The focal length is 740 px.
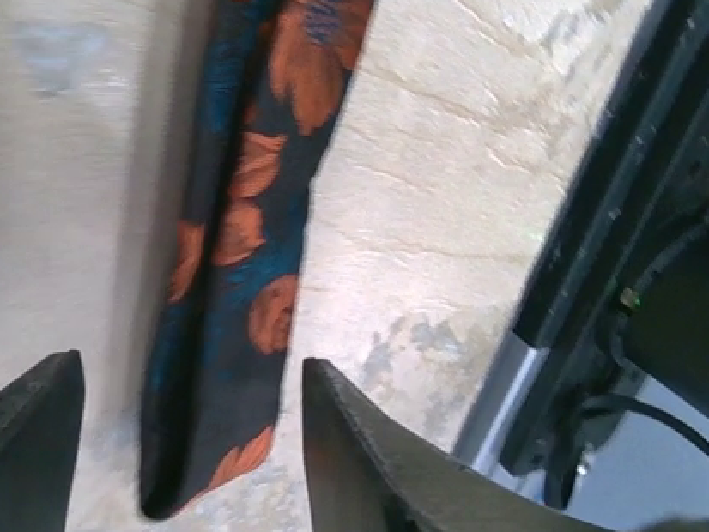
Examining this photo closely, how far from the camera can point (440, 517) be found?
76 millimetres

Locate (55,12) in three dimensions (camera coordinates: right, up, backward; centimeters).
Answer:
(-6.0, 5.1, -14.1)

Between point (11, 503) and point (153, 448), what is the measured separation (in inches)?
4.13

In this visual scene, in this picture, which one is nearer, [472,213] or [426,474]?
[426,474]

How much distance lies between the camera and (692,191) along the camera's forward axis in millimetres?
307

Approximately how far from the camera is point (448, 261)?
10.24 inches

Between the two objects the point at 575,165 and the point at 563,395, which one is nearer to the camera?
the point at 575,165

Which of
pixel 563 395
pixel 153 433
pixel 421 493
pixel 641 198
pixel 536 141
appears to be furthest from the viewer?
pixel 563 395

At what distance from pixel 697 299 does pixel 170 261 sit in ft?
0.642

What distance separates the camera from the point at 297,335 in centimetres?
23.5

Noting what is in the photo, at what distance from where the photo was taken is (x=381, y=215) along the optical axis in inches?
8.98

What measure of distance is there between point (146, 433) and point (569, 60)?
16.9cm

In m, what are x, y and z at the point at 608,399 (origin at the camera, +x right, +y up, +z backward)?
(0.114, -0.061, -0.366)

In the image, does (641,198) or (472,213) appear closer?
(472,213)

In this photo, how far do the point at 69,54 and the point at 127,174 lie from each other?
1.30 inches

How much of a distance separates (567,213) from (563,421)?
0.372 ft

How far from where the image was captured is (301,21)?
0.158m

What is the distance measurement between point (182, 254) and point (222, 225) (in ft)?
0.041

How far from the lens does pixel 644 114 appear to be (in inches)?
10.72

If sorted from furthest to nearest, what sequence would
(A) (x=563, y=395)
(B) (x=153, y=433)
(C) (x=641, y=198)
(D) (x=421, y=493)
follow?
(A) (x=563, y=395) → (C) (x=641, y=198) → (B) (x=153, y=433) → (D) (x=421, y=493)

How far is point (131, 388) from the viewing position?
206 mm

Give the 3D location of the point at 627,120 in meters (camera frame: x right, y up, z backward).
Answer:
(0.092, 0.050, -0.273)

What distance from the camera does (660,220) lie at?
0.995 feet
